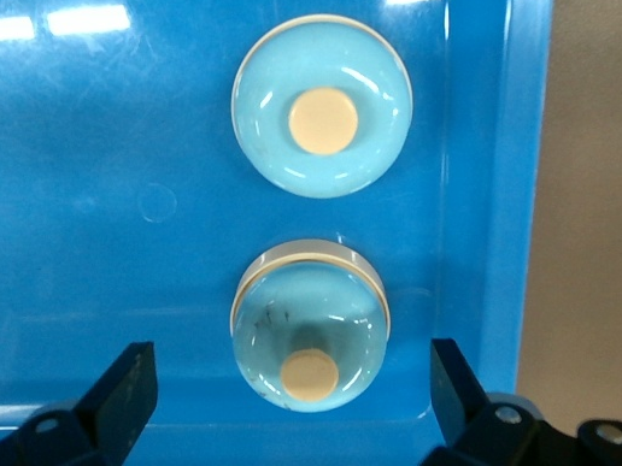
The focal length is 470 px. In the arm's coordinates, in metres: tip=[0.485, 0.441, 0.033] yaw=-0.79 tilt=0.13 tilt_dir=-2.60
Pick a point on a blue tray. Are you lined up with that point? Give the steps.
Blue tray: pixel (105, 213)
Where the gripper would land: (292, 348)
Gap right in the image ≈ -0.077 m
Gap up in the image ≈ 0.039 m
Image right, in the arm's axes = (cos(yaw), sin(yaw)) = (cos(-0.79), sin(-0.79)) = (0.704, -0.710)
Image up, in the arm's axes = (-sin(yaw), cos(yaw)) = (0.710, 0.704)
Move = gap right × image right + gap up × image up = -0.077 × (0.704, -0.710) + 0.039 × (0.710, 0.704) = (-0.027, 0.082) m
Goal = tip + move = (0.485, 0.441) + (-0.027, 0.082) = (0.458, 0.523) m
Length of the move = √((-0.027)² + 0.082²) = 0.086 m
Lined up (within 0.02 m)? 0.086 ≥ 0.02, so no
